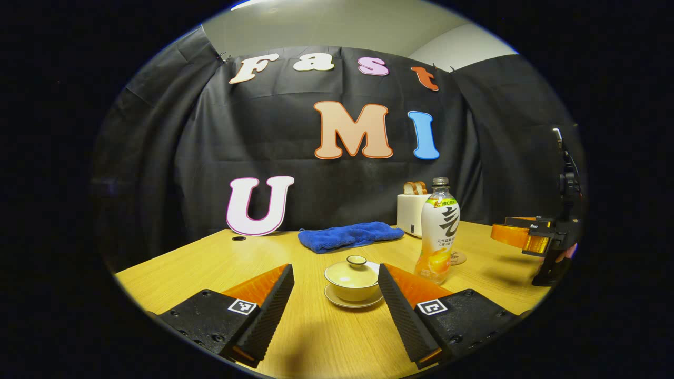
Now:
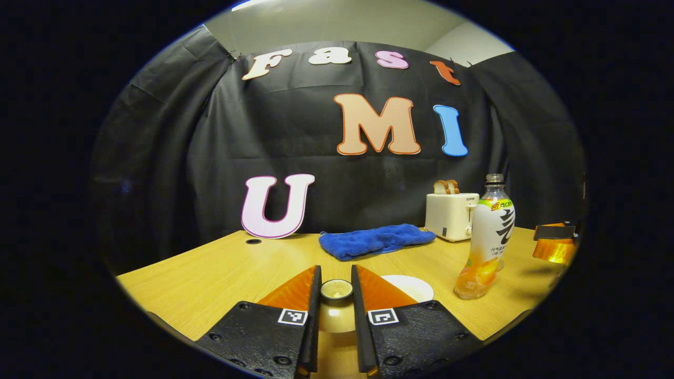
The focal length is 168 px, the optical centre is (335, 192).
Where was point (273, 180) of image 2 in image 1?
[255, 181]
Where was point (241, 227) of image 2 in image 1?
[226, 226]
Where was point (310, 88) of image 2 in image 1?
[293, 94]
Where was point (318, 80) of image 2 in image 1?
[301, 86]
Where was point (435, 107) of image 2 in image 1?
[409, 113]
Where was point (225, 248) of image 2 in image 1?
[212, 245]
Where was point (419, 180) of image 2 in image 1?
[391, 182]
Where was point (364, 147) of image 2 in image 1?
[339, 151]
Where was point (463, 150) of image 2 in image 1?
[434, 154]
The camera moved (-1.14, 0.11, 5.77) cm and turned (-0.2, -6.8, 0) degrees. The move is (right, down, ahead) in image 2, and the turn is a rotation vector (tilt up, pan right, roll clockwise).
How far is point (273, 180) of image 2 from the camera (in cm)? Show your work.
Match in image 1: (255, 181)
Lens distortion: small
Without the rotation = (255, 181) rotated by (0.2, 6.8, 0) degrees = (278, 181)
Shift in x = 278 - 273 = 5 px, too small to triangulate
Depth ~ 62.2 cm
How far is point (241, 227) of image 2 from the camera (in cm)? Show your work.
Match in image 1: (226, 226)
Lens distortion: too large to triangulate
Depth ~ 59.4 cm
